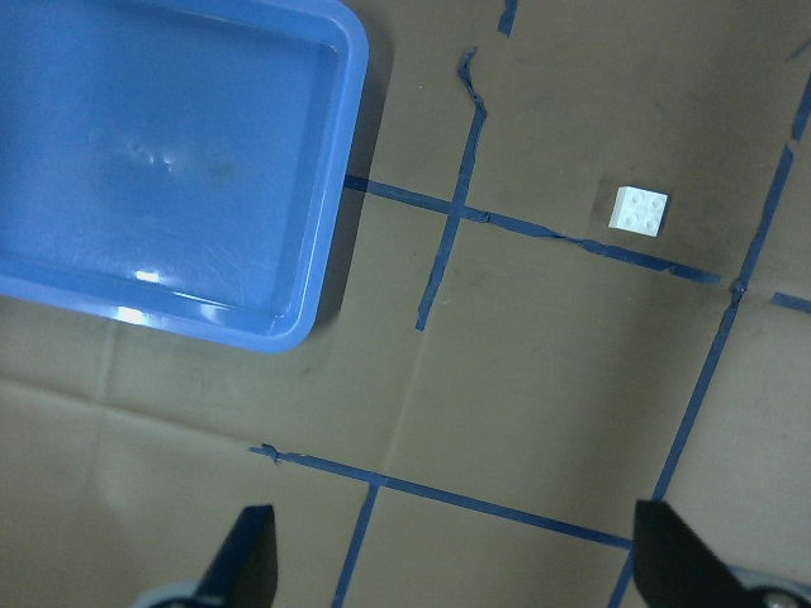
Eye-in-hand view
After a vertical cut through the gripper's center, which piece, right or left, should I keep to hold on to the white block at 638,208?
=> right
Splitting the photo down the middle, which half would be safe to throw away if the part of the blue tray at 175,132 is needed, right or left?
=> right
